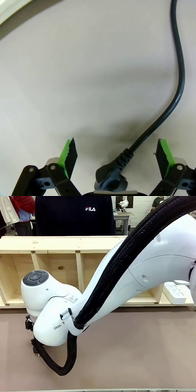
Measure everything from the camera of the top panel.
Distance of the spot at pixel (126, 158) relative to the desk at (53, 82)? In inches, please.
About 5.2 in.
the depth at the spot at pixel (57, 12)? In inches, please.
About 6.9 in.
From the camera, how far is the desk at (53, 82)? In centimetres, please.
About 18.8 cm.
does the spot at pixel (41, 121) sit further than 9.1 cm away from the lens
Yep.
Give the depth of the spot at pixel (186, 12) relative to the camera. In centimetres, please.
About 12.3 cm.
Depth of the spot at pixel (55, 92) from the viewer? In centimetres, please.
About 18.9 cm.
